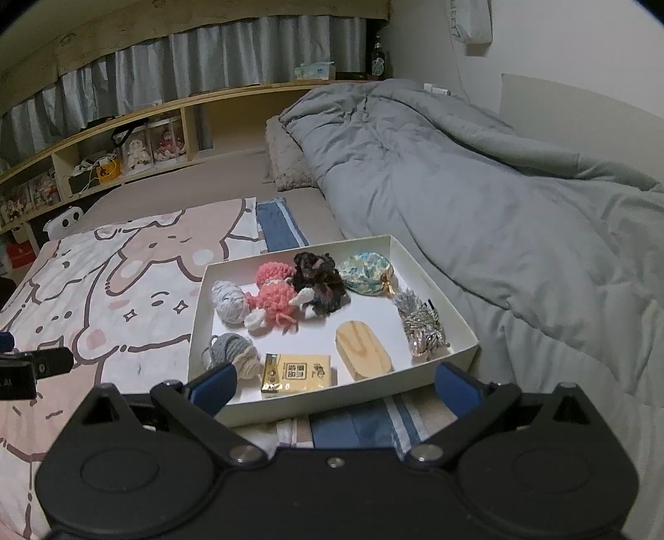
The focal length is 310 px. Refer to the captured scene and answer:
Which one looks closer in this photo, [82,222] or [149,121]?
[82,222]

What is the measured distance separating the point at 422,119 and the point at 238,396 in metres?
0.855

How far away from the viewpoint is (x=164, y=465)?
0.046m

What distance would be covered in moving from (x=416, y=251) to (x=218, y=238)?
0.415 meters

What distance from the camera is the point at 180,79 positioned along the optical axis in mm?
1122

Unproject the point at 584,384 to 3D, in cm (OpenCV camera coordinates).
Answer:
(22.1, 8.7, 20.5)

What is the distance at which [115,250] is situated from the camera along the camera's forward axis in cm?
61.4

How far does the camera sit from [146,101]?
44.32 inches

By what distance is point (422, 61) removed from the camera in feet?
3.525

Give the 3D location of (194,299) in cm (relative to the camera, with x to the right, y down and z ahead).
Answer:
(-24.3, 1.7, 47.9)

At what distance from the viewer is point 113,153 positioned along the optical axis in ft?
3.576

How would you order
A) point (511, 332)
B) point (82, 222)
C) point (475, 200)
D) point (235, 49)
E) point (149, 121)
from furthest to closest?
point (235, 49), point (149, 121), point (82, 222), point (475, 200), point (511, 332)

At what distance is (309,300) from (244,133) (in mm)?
1311

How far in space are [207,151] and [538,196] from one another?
1.380m

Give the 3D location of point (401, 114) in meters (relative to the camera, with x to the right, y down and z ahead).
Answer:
(0.181, -0.514, 0.800)

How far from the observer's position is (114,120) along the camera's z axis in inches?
35.63

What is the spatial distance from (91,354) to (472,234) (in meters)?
0.593

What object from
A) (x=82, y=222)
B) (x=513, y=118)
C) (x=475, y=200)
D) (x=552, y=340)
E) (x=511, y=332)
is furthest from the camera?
(x=82, y=222)

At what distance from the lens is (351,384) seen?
28.8 centimetres

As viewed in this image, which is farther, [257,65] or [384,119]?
[257,65]

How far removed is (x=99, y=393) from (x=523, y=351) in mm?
330

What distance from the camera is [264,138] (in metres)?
1.382
